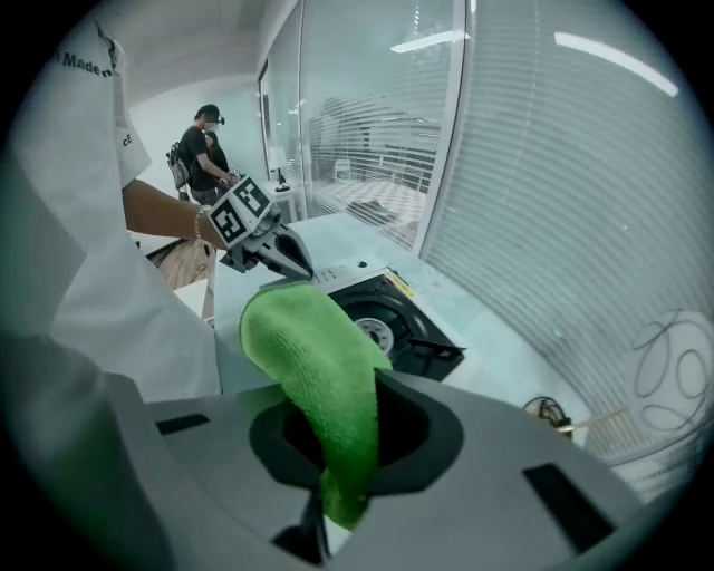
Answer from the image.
camera to point column 383, row 161 distance pls
=> 52.9 cm
What's the distance from my viewpoint to point column 240, row 308?
=> 35.1 cm
How much farther off is point column 299, row 171 than point column 480, row 206?
=> 75.3 cm
Compute the depth of point column 351, row 196 in camera coordinates.
=> 77.0 cm
What's the camera depth reading for point column 437, row 137?
=> 33.3 cm
Measure how far point column 351, row 196 and point column 299, row 171 are from each other.
=> 67.2 cm
Can you tell if point column 325, row 199 is more than 130 cm away from the camera? (yes/no)
=> No
